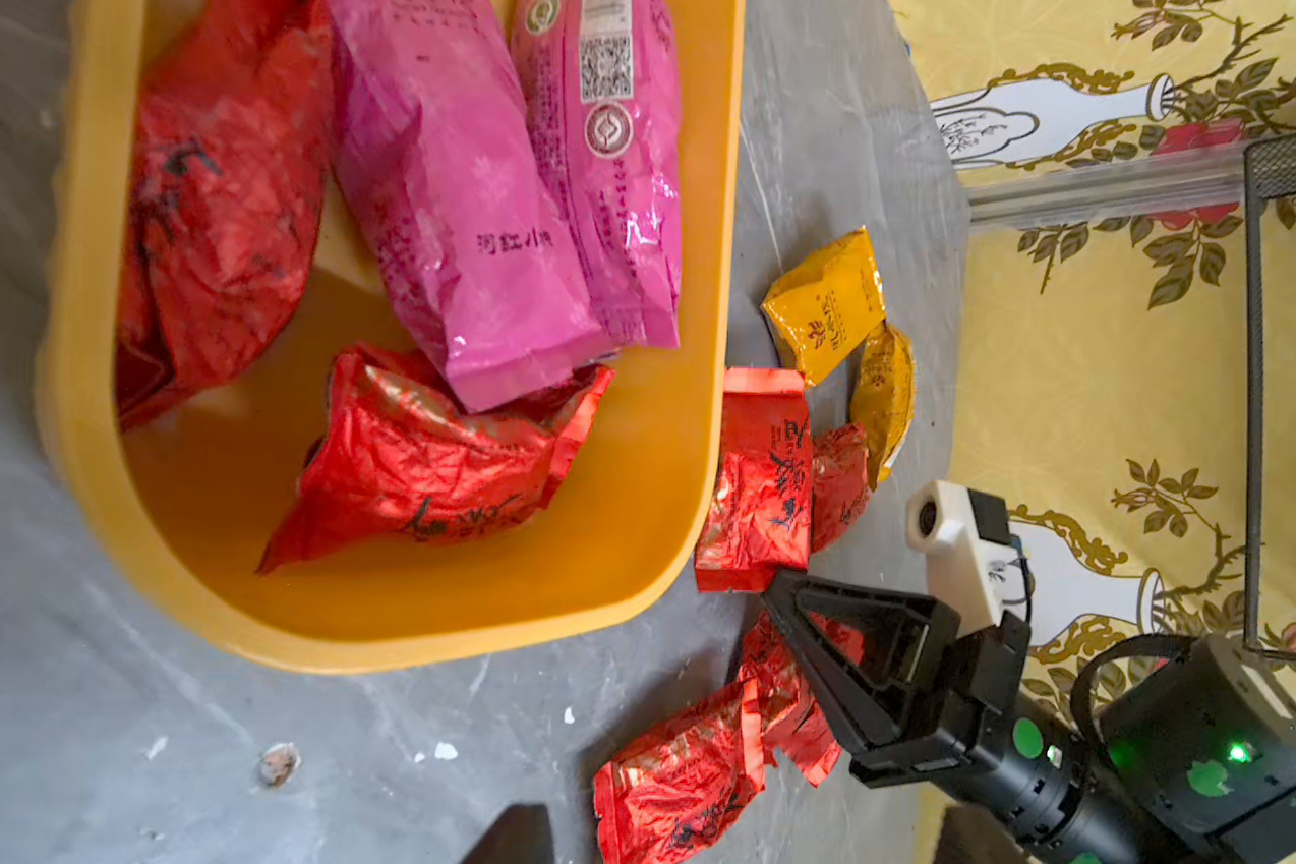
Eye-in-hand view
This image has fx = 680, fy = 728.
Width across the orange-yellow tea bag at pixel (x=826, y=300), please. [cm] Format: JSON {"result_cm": 5.8}
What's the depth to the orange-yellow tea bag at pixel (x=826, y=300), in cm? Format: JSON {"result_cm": 39.2}
